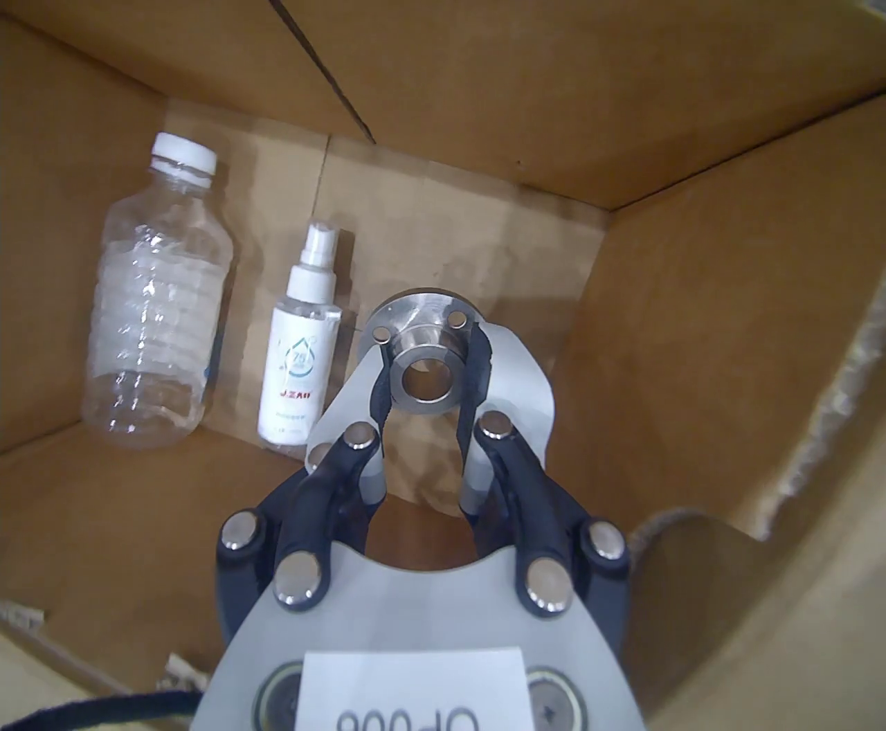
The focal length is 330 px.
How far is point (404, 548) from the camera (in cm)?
20.5
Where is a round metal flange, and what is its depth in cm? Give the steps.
Location: (429, 326)
Endpoints: (399, 408), (432, 289)
Size in pixels = sqrt((432 - 399)**2 + (408 - 289)**2) = 123 px
True size ~ 5.2 cm
Depth = focal length * true size / size in pixels = 330 * 5.2 / 123 = 14.0 cm
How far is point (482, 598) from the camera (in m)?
0.054
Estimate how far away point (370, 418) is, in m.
0.095
